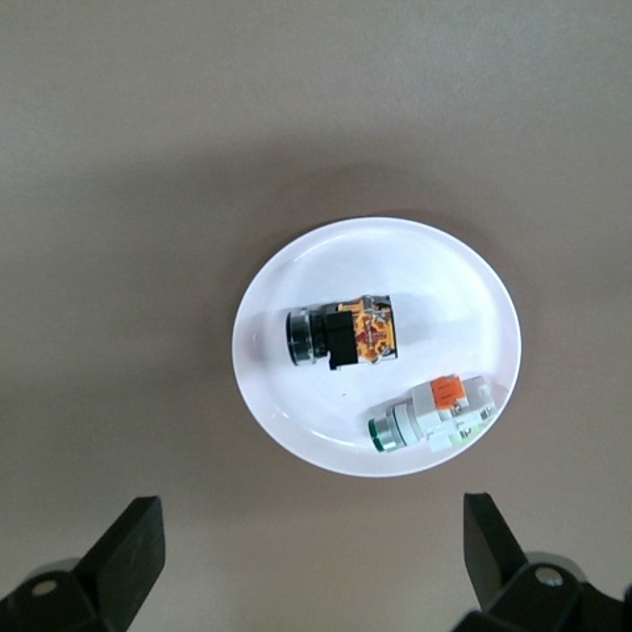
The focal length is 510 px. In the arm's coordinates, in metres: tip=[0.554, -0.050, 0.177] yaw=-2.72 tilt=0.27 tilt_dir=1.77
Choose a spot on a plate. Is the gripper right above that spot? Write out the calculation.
Plate: at (456, 321)
Where the gripper would land: (341, 322)
Error right in the image ≈ 0.074 m
Error up in the image ≈ -0.009 m
Image right, in the arm's axes = (cos(yaw), sin(yaw)) = (cos(-2.72), sin(-2.72)) = (-0.912, -0.409)
Image up, in the arm's axes = (-sin(yaw), cos(yaw)) = (0.409, -0.912)
Move = error right × image right + error up × image up = 0.074 × (-0.912, -0.409) + (-0.009) × (0.409, -0.912) = (-0.071, -0.022) m
Goal = tip + move = (0.554, -0.050) + (-0.071, -0.022) = (0.483, -0.072) m
Distance to move = √((-0.071)² + (-0.022)²) = 0.074 m
Lined up (within 0.02 m)? 0.074 ≥ 0.02, so no
